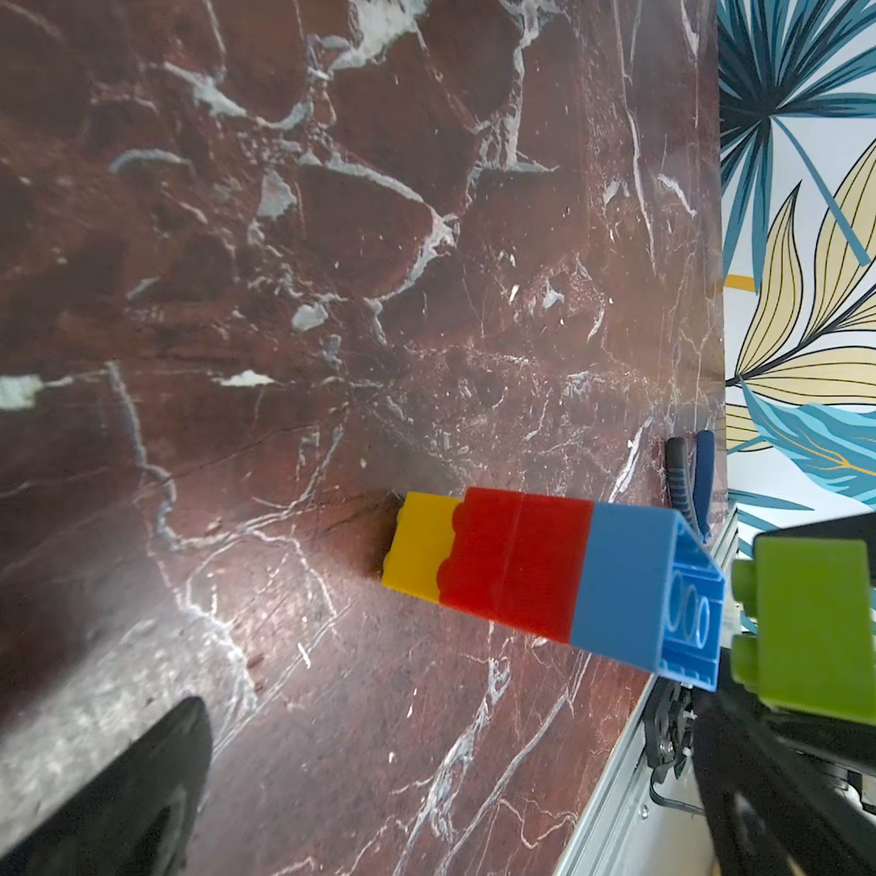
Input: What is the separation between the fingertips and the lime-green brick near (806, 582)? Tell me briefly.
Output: roughly 7.7 cm
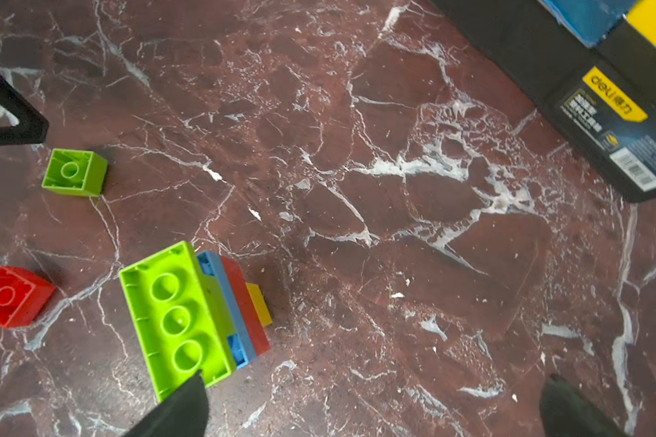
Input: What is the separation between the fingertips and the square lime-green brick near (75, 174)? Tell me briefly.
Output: roughly 31.3 cm
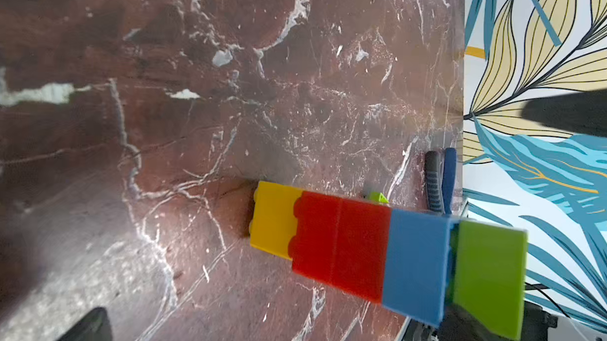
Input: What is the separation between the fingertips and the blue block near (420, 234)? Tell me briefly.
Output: roughly 5.6 cm
